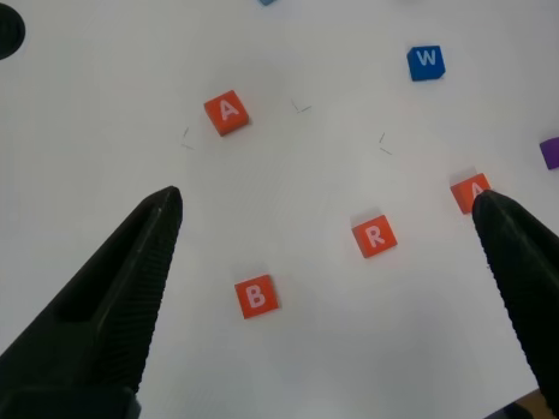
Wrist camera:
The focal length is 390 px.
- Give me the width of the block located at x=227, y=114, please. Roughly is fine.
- 3 centimeters
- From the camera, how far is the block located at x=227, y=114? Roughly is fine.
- 34 centimeters
